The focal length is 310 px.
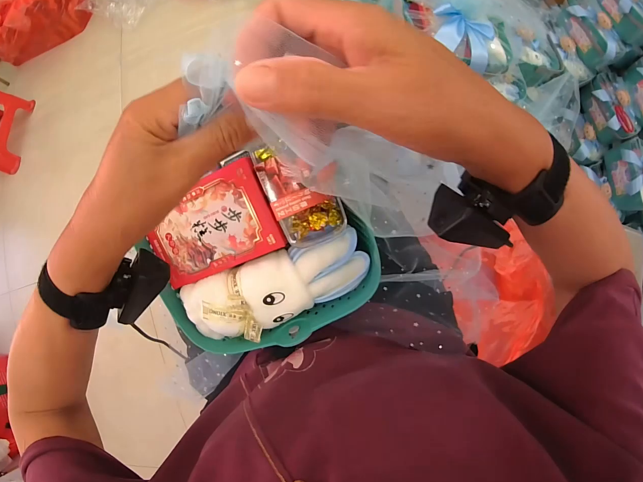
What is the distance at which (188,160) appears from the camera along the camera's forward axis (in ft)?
0.506

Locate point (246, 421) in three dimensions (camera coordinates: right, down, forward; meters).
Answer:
(-0.052, 0.140, 0.206)

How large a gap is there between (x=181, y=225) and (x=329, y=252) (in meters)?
0.155

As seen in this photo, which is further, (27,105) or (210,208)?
(27,105)

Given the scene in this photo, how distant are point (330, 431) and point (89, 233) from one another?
0.677 ft

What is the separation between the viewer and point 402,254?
393 millimetres

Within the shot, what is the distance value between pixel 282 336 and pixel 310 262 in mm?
86

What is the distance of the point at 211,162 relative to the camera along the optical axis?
0.165 metres

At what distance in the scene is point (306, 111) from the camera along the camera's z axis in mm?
117

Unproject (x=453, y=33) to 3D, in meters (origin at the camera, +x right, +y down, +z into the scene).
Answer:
(0.231, -0.332, 0.390)

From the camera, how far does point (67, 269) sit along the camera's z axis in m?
0.146

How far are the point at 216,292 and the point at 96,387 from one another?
25.8cm

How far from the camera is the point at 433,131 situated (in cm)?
11.7

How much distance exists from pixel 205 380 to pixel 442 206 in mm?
398

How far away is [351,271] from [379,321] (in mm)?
66

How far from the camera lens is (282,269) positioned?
306 mm

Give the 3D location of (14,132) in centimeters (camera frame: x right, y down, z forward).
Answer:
(-127.9, -49.6, 77.2)

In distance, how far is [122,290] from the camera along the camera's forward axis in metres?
0.197

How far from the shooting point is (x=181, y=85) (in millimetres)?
140
